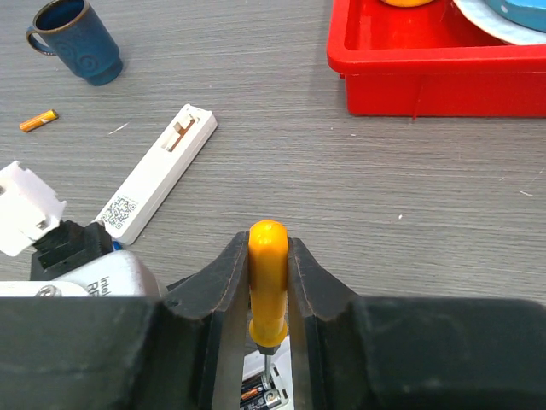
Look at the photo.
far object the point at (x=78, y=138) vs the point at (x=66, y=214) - the point at (x=78, y=138)
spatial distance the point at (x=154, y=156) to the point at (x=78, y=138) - 13.1 centimetres
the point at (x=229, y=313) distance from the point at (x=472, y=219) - 24.1 centimetres
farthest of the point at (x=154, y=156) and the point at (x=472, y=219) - the point at (x=154, y=156)
